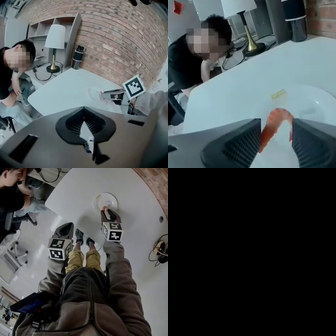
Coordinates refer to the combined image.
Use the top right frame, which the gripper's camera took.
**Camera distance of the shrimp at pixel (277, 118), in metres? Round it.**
Roughly 0.12 metres.

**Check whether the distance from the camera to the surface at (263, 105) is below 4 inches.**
nope

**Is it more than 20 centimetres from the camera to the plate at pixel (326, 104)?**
nope

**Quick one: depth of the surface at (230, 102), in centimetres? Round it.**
25 centimetres or so.

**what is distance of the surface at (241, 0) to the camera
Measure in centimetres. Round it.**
33 centimetres.

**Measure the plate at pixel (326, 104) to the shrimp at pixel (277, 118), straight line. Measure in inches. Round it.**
About 4 inches, straight-line.

